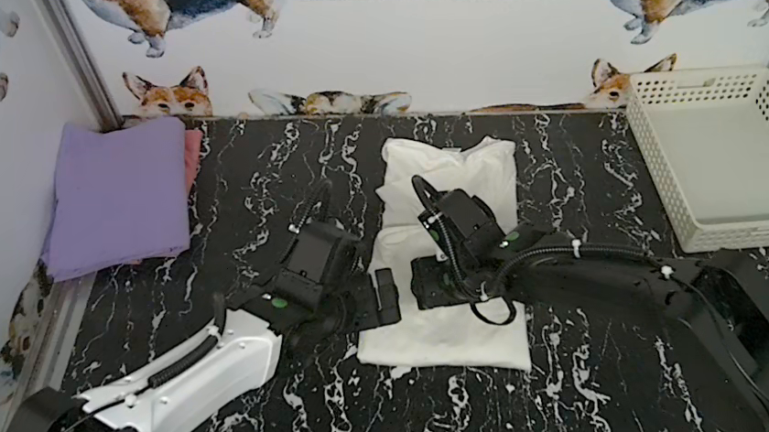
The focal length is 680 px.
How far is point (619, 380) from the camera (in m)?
0.923
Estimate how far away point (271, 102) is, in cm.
126.2
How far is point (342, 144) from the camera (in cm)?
120.1
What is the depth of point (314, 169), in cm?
116.9
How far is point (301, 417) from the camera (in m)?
0.893
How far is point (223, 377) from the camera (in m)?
0.552
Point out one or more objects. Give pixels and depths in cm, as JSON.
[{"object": "white plastic basket", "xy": [739, 166], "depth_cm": 112.4}, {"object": "folded purple t-shirt", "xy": [121, 197], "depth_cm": 107.1}, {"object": "folded pink t-shirt", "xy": [192, 138], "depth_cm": 118.6}]
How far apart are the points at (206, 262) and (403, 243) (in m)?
0.306
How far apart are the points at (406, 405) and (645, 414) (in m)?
0.313
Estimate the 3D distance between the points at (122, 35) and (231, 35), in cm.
17.9
